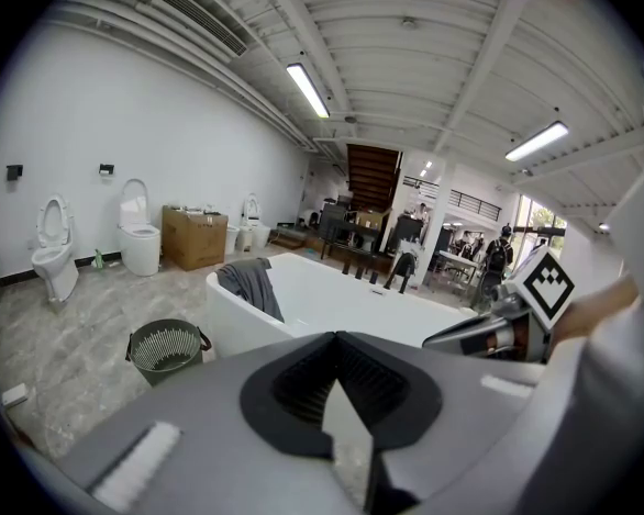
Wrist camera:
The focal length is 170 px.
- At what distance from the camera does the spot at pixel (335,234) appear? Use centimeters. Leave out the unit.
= 342.3
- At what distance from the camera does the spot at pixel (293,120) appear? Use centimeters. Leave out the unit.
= 280.5
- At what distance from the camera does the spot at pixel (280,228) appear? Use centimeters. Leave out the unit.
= 421.5
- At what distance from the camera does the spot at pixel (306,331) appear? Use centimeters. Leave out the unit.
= 111.9
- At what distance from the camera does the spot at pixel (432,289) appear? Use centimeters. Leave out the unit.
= 299.5
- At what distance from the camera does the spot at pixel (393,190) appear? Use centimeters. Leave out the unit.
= 387.0
